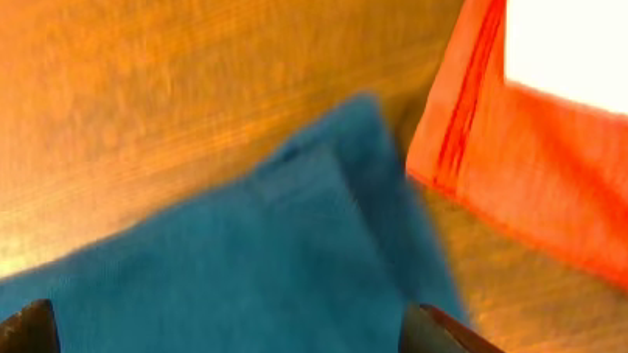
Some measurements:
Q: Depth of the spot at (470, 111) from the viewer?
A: approx. 14.9 cm
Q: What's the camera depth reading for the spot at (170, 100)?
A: approx. 18.0 cm
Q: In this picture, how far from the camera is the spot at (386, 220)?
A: approx. 15.5 cm
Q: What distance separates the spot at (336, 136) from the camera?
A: approx. 16.4 cm
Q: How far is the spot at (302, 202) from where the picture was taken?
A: approx. 16.1 cm
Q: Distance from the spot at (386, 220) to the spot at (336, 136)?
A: approx. 3.1 cm
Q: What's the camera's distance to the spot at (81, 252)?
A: approx. 17.3 cm
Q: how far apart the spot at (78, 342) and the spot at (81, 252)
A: approx. 3.0 cm
